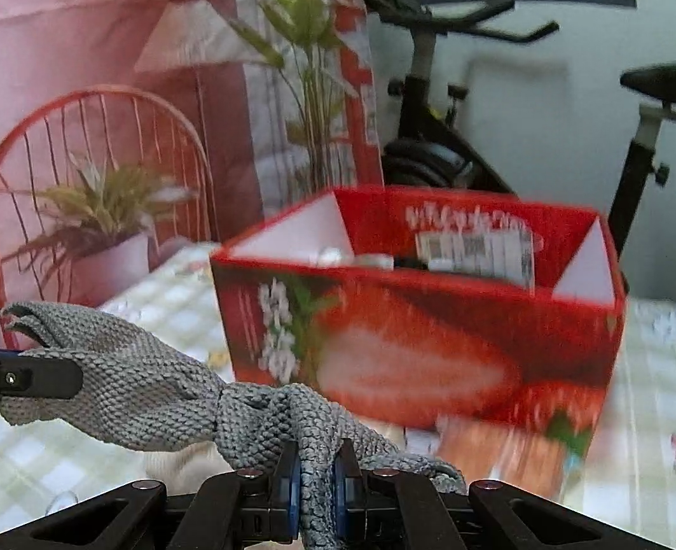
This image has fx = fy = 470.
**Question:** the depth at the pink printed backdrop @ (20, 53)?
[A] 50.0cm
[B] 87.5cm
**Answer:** A

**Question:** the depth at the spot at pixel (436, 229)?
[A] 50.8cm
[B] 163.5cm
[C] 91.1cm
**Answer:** A

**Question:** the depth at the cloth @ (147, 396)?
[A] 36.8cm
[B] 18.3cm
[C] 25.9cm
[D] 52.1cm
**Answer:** B

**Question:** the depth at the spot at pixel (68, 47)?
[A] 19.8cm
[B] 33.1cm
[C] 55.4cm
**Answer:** C

